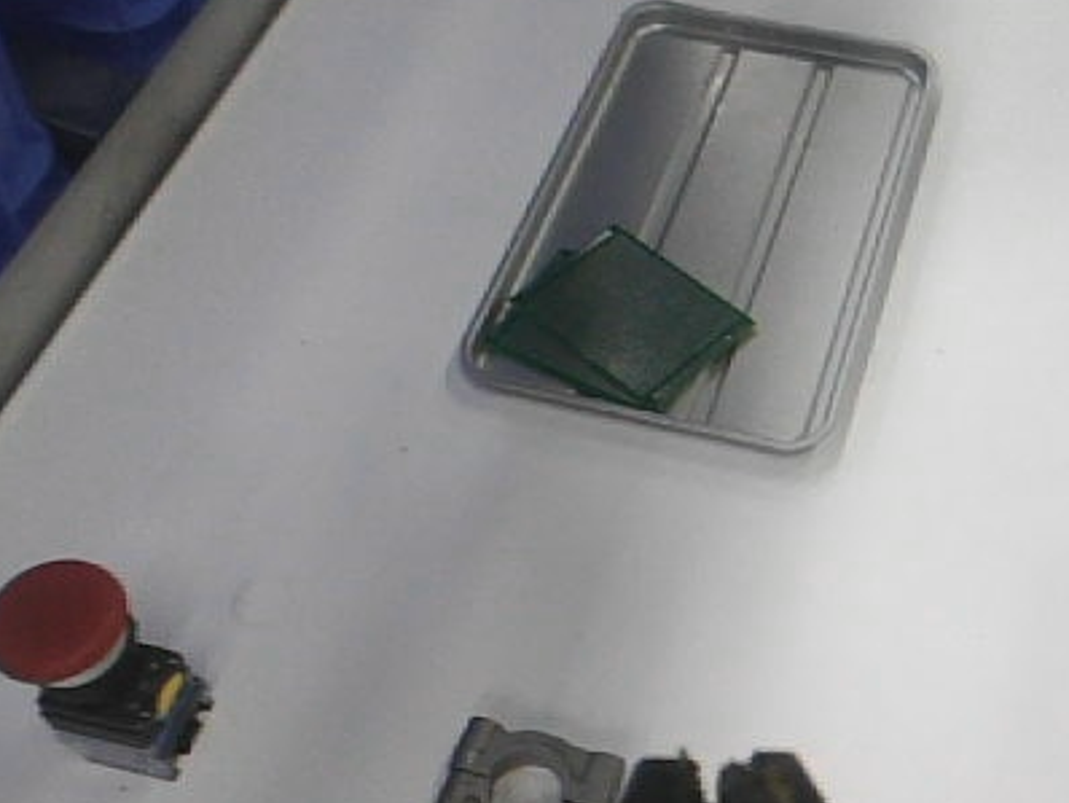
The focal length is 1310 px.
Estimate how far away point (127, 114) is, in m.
0.54
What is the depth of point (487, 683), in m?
0.44
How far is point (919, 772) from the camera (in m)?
0.42
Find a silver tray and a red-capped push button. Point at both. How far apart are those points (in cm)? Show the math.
Silver tray: pixel (748, 146), depth ≈ 57.4 cm
Red-capped push button: pixel (55, 629), depth ≈ 36.1 cm
Difference in the image plane ≈ 27.7 cm
Depth difference = 57.4 − 36.1 = 21.3 cm
Total distance = √(difference in the image plane² + depth difference²) = √(27.7² + 21.3²) = 34.9 cm
